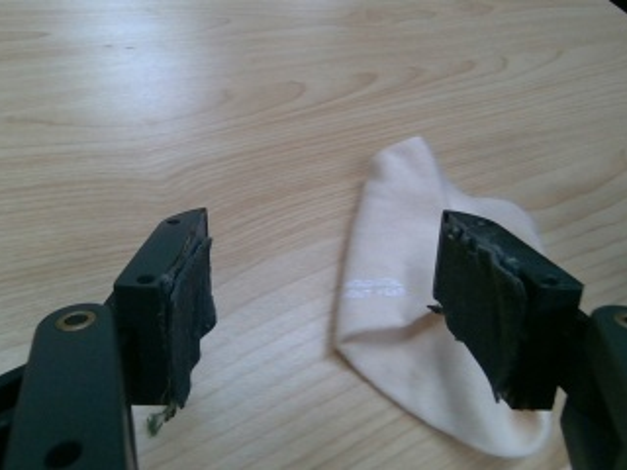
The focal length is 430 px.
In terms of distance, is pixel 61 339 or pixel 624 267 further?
pixel 624 267

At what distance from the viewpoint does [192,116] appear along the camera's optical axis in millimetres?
194

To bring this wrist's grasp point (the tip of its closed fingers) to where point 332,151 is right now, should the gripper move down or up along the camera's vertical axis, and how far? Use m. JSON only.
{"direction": "up", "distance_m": 0.048}

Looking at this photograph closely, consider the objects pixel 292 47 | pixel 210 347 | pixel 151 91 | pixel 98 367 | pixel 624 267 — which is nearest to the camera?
pixel 98 367

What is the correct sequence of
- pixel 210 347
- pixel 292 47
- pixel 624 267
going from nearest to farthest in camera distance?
pixel 210 347 < pixel 624 267 < pixel 292 47

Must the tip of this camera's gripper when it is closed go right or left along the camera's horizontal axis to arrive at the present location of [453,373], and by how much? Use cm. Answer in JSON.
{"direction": "right", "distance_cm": 4.9}

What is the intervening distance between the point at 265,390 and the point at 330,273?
5.2 cm

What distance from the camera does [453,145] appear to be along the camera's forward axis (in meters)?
0.23

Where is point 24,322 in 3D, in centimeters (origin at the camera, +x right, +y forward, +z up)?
(-9.0, 12.5, -2.7)

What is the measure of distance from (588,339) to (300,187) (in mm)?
134

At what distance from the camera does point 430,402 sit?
14.9 centimetres

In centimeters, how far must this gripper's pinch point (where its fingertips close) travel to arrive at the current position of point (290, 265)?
5.1

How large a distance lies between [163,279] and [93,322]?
0.01 metres

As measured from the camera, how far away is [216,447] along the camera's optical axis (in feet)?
0.40

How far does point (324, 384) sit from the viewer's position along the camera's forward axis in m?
0.14

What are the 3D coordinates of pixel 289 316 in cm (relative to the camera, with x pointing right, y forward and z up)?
(-0.9, 15.2, -2.9)

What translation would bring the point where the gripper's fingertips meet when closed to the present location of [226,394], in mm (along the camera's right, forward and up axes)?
(-28, 17, -42)

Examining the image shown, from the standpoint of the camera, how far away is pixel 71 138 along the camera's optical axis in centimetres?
16.8

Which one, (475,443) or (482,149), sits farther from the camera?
(482,149)

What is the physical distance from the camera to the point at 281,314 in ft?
0.50

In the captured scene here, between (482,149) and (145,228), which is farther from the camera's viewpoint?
(482,149)

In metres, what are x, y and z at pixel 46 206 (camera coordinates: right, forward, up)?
(-0.098, 0.148, 0.010)

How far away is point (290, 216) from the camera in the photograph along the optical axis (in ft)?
0.58

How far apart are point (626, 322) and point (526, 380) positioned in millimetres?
19

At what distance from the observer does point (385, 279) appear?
16.7 centimetres

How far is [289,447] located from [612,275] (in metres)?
0.18

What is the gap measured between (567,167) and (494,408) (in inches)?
6.33
